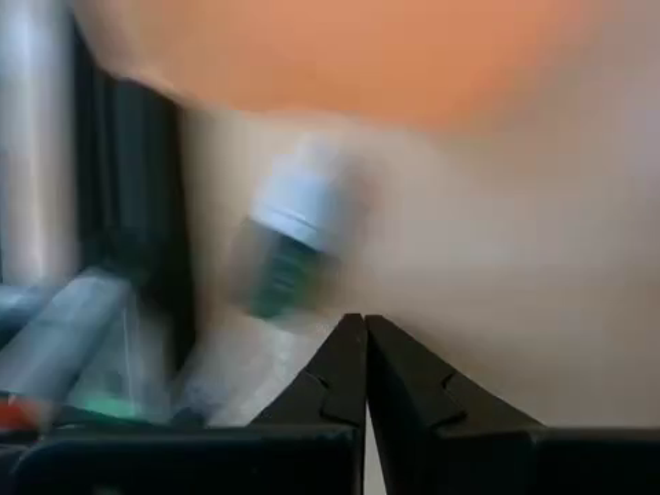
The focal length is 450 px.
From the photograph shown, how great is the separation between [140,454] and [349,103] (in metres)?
0.103

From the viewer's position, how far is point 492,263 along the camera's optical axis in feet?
0.323

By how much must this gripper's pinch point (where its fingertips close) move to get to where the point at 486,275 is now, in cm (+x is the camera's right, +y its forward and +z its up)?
(2.7, -1.0, 1.4)

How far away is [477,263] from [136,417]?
0.120 m

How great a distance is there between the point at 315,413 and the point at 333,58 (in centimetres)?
9.7

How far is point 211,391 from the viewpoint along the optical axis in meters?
0.161

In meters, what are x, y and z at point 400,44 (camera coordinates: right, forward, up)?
(0.017, 0.110, 0.050)

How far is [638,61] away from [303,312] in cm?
9.7

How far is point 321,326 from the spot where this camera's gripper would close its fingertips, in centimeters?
2.1

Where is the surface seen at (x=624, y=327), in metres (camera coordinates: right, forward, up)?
(0.055, 0.084, -0.015)

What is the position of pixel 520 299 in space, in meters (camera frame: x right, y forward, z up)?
(0.040, 0.095, -0.011)

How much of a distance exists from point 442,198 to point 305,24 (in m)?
0.067

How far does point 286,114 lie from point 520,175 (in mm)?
71

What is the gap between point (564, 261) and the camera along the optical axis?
9.0cm

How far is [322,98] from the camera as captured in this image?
125mm

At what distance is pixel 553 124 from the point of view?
3.55 inches

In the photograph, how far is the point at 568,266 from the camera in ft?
0.293

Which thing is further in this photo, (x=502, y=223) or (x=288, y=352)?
(x=288, y=352)

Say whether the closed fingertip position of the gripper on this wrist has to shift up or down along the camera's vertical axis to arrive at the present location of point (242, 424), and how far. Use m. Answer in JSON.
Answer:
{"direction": "down", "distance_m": 0.039}

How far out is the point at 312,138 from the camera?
12.8 centimetres

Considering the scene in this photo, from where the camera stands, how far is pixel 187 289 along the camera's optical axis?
6.41 inches

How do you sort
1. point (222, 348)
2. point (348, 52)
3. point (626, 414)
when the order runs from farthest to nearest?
1. point (222, 348)
2. point (348, 52)
3. point (626, 414)

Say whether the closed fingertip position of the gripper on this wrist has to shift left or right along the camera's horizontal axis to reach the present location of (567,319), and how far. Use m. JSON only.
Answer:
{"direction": "right", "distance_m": 0.040}

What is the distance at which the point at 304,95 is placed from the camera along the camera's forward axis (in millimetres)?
129

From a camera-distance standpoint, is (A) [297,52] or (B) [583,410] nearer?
(B) [583,410]

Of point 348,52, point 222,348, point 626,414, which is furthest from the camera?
point 222,348

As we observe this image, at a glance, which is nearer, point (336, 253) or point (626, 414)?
point (626, 414)
